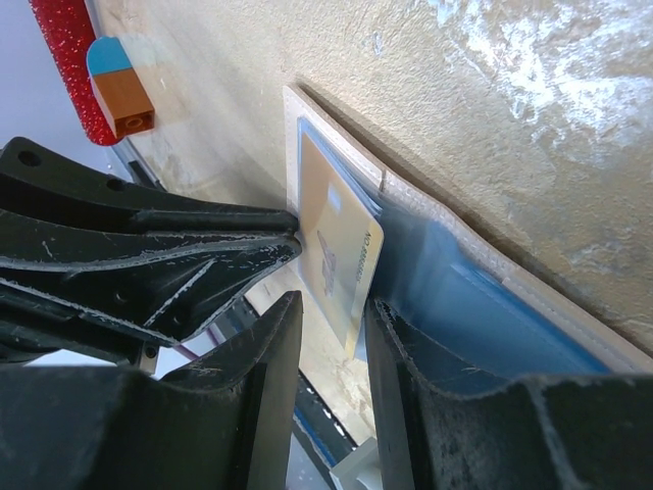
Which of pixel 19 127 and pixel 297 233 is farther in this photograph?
pixel 19 127

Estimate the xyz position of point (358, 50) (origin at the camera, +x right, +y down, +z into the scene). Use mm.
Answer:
(7, -57, 114)

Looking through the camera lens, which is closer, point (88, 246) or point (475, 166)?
point (475, 166)

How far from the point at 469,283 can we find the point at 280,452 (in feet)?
0.211

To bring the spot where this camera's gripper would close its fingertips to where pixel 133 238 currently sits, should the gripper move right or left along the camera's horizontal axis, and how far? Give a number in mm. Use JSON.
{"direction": "left", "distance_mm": 79}

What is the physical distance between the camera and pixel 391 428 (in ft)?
0.269

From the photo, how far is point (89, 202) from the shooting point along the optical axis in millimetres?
162

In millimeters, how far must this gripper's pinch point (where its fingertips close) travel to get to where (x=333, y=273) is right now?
13

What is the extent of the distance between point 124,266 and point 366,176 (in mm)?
117

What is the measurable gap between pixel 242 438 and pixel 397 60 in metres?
0.095

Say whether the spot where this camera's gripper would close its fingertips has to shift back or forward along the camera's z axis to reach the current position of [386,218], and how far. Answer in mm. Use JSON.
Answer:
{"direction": "back", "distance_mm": 27}

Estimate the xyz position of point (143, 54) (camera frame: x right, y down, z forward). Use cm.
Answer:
(-13.5, -13.8, 28.0)

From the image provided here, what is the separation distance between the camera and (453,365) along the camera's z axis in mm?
79

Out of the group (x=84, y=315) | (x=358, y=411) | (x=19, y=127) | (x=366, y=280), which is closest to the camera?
(x=366, y=280)

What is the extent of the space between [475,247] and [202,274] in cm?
12.5

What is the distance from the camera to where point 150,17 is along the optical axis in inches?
9.42

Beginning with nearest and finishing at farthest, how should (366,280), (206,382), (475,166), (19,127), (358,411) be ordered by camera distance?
(206,382) → (475,166) → (366,280) → (358,411) → (19,127)

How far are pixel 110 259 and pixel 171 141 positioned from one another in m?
0.191

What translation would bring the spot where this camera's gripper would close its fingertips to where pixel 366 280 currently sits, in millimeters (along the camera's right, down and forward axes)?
(12, -8, -13)

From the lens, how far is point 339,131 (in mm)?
129

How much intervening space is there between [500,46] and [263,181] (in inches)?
5.60

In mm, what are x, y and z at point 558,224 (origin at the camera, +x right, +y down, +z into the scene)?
(49, -6, 88)

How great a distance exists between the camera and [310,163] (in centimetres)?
14.4

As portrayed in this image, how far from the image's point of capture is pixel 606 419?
1.22 inches

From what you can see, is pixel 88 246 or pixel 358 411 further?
pixel 358 411

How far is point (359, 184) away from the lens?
0.127 m

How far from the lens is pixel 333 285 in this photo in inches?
6.46
